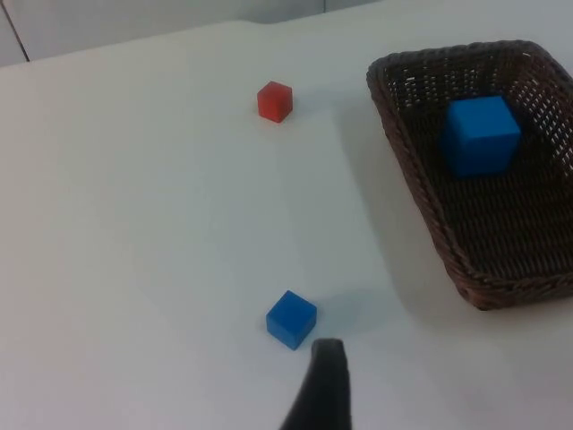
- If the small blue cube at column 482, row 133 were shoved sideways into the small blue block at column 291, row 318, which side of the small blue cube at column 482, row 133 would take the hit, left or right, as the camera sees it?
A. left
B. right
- A
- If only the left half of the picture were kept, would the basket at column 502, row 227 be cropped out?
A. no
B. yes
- B
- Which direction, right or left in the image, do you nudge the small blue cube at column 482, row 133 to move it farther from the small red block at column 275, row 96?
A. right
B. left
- A
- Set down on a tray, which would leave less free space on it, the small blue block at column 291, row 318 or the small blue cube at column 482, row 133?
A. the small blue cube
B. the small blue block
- A
